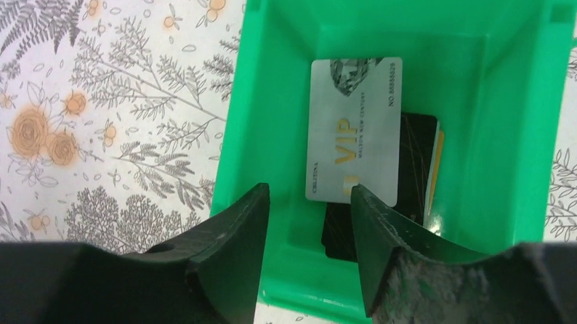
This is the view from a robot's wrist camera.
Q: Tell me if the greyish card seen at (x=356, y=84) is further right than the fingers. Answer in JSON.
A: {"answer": true}
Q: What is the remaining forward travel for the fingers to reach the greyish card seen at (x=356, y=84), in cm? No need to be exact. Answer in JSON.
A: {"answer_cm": 7}
